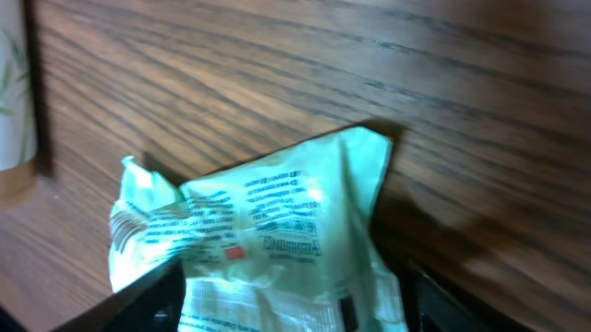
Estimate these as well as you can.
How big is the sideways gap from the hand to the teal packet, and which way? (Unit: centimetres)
0.9 cm left.
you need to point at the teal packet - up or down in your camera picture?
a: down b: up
b
